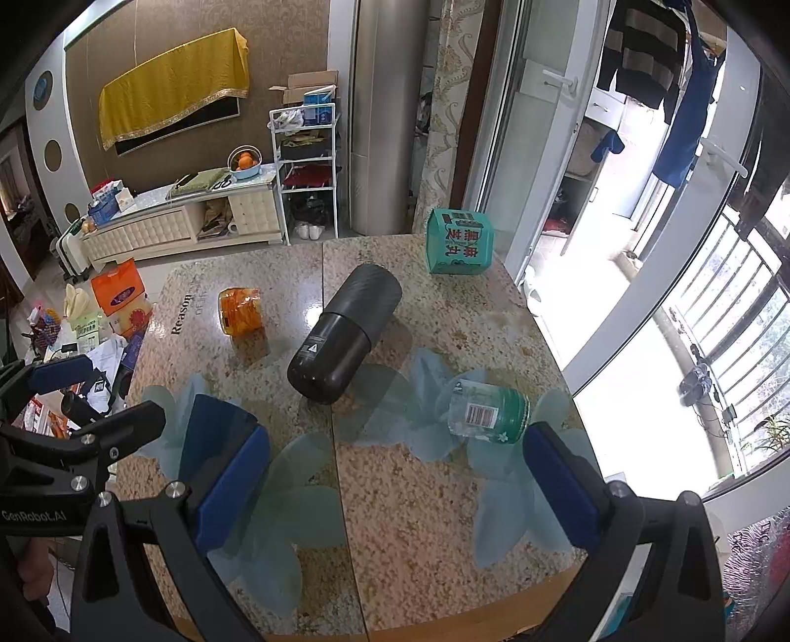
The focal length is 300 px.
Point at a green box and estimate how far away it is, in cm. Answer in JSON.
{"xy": [459, 239], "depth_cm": 43.3}
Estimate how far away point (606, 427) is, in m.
1.156
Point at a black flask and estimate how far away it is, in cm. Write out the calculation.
Location: (349, 326)
Edges: (320, 316), (370, 349)
Size in the image = √((370 - 320)² + (349 - 316)²) = 60 px
Real size ≈ 7.0 cm
Distance = focal length · real size / size in the image = 300 · 7.0 / 60 = 35.0 cm
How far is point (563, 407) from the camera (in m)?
0.368
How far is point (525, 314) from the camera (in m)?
0.466
